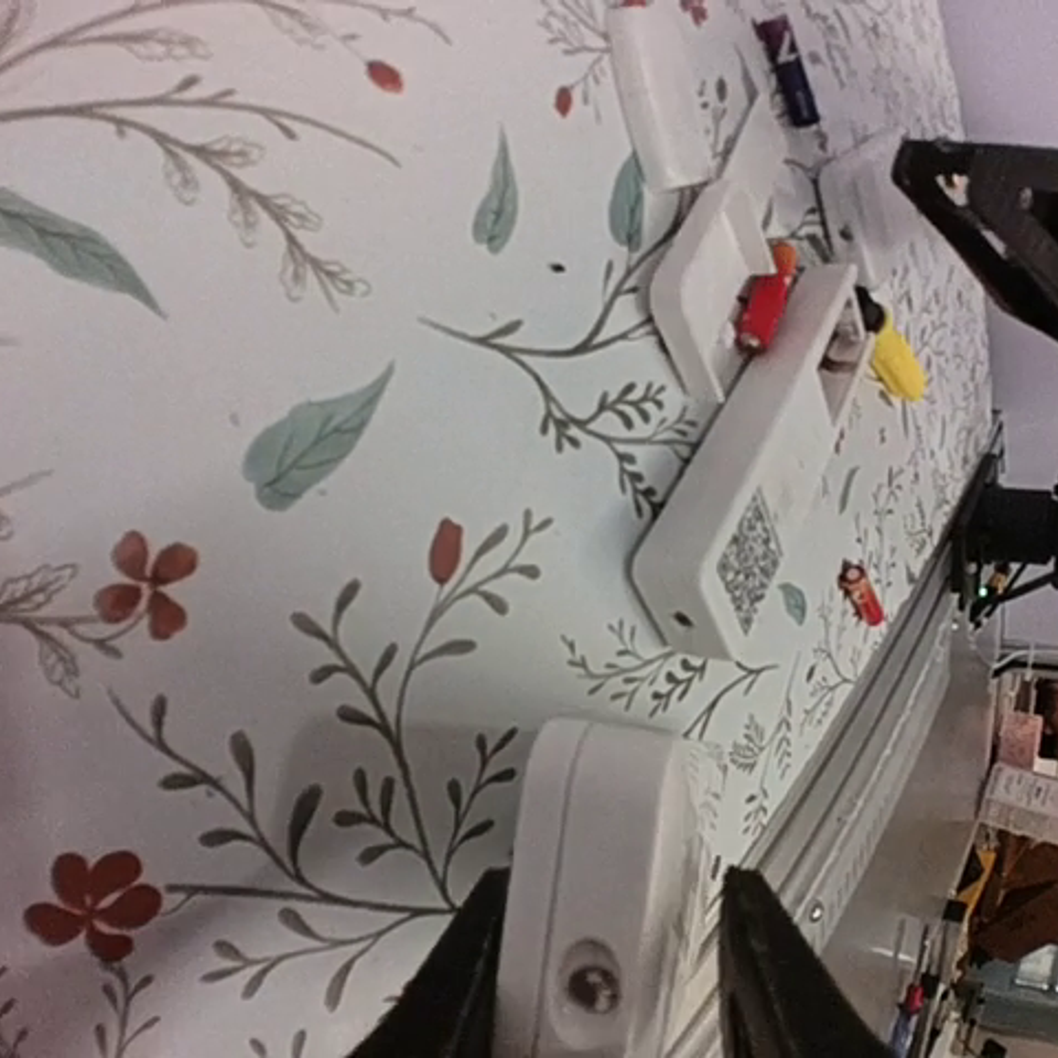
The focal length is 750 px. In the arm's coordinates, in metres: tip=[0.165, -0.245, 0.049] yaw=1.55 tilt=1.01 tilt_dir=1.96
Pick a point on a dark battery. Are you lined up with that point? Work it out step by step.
Dark battery: at (776, 34)
Where the gripper would land if lowered vertically: (395, 802)
Offset right in the image ≈ 0.161 m
Offset up in the image ≈ 0.212 m
Image right, in the arm's axes = (cos(yaw), sin(yaw)) = (cos(1.55), sin(1.55)) = (0.021, 1.000)
Image up, in the arm's axes = (-sin(yaw), cos(yaw)) = (-1.000, 0.021)
Move = offset right × image right + offset up × image up = 0.161 × (0.021, 1.000) + 0.212 × (-1.000, 0.021) = (-0.209, 0.165) m
Target = tip + move = (0.165, -0.245) + (-0.209, 0.165) = (-0.044, -0.080) m
Distance to move = √((-0.209)² + 0.165²) = 0.266 m
Lined up (within 0.02 m)? 0.266 ≥ 0.02, so no
